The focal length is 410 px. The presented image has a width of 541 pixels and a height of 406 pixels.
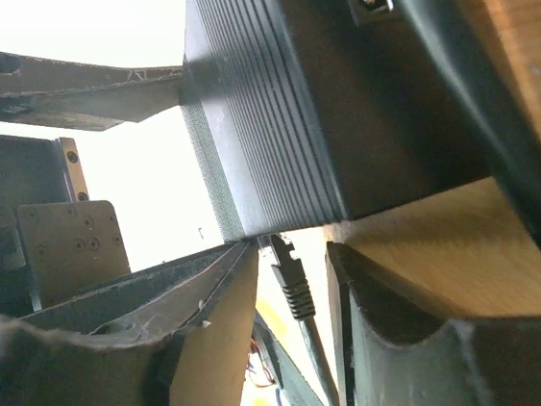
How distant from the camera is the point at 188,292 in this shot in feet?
0.31

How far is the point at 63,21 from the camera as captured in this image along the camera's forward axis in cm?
64.9

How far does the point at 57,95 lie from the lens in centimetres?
15.1

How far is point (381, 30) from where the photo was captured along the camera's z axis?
0.06 m

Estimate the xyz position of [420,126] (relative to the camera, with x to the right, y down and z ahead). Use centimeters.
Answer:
(2.4, -1.2, 6.3)

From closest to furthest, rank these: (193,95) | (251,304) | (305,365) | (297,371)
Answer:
1. (251,304)
2. (193,95)
3. (305,365)
4. (297,371)

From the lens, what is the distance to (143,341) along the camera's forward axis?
0.190 ft

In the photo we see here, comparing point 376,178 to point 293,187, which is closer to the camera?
point 376,178

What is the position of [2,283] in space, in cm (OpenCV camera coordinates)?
(-9.9, 3.0, 16.3)

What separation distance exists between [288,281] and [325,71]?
9.4cm

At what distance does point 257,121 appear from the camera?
0.10 meters

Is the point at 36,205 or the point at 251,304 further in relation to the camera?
the point at 36,205

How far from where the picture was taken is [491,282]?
7.9cm

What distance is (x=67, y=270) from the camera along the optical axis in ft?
0.57

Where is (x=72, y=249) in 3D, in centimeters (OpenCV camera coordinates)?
(-8.1, 1.9, 17.8)

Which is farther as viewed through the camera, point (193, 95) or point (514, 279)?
point (193, 95)

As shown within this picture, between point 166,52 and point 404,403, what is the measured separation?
0.37 meters

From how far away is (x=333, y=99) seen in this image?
0.06 m

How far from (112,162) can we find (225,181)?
0.62 metres

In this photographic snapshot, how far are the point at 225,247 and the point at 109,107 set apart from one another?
7.4 centimetres

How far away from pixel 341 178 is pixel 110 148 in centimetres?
70.8

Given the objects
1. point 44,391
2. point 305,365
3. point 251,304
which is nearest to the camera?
point 44,391

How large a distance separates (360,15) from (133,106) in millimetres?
134
